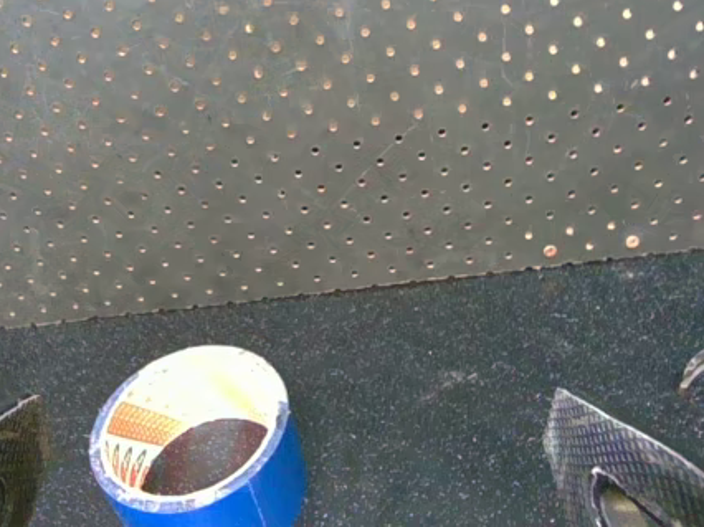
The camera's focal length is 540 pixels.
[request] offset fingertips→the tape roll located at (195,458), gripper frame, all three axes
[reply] left 5.4 centimetres, down 15.6 centimetres, forward 11.3 centimetres
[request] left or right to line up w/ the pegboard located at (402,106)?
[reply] right
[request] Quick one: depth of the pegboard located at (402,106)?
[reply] 31.5 centimetres
